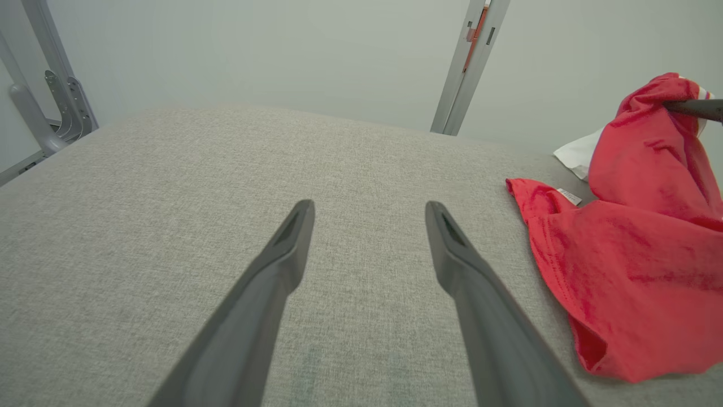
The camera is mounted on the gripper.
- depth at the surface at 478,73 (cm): 64
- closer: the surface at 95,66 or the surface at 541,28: surface at 541,28
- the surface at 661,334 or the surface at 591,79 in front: surface at 661,334
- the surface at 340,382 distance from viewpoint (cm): 15
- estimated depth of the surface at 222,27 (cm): 62
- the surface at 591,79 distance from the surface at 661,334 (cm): 70
